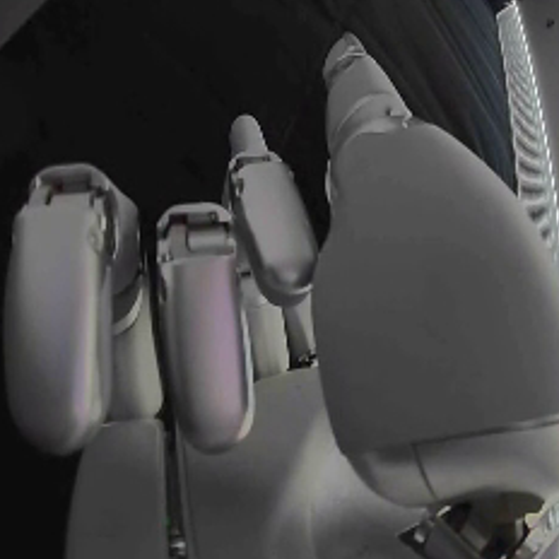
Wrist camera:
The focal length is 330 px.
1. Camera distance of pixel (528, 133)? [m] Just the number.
1.57
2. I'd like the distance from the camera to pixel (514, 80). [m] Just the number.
1.76
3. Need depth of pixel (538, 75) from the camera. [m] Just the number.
1.59
